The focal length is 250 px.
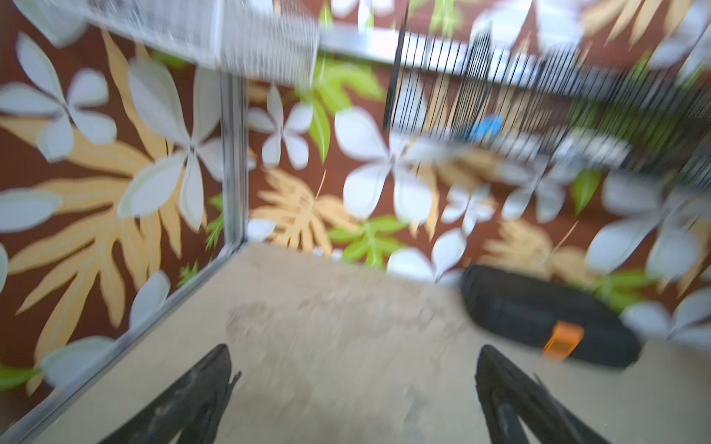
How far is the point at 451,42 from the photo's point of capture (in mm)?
386

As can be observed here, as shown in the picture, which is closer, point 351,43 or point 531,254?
point 351,43

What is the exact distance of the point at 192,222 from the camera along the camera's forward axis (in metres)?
0.45

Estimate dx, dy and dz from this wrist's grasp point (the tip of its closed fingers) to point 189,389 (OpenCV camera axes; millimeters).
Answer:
(-48, -5, -24)

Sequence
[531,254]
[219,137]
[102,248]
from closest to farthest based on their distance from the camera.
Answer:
1. [102,248]
2. [219,137]
3. [531,254]

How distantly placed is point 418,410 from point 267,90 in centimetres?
54.4

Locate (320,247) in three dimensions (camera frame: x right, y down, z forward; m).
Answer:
(-0.078, 0.062, 0.587)

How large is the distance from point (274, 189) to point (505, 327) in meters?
0.50

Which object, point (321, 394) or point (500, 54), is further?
point (500, 54)

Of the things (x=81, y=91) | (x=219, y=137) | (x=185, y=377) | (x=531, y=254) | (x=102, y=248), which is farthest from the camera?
(x=531, y=254)

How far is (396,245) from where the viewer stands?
0.56 meters

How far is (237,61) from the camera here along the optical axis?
243 millimetres

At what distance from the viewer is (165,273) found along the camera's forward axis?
41.3 cm

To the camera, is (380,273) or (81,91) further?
(380,273)

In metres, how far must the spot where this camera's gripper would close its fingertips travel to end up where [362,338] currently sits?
0.30

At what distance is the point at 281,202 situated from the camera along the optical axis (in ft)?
1.84

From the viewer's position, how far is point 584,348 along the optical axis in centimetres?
37.4

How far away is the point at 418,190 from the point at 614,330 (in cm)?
36.6

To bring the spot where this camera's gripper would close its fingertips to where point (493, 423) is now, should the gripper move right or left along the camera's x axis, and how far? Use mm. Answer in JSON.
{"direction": "right", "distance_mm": 47}

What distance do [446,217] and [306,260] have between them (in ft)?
1.01

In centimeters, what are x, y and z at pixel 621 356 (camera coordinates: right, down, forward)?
(40.0, 19.1, 36.9)

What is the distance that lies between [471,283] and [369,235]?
0.22 metres

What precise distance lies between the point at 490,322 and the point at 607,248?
12.32 inches

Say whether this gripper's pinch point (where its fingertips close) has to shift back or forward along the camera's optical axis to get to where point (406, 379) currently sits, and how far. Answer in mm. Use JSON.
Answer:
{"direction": "forward", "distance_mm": 232}

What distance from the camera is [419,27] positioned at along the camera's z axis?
1.343ft

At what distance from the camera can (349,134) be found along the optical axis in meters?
0.49

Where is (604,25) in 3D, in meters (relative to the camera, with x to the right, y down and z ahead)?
(0.378, -0.274, 0.373)
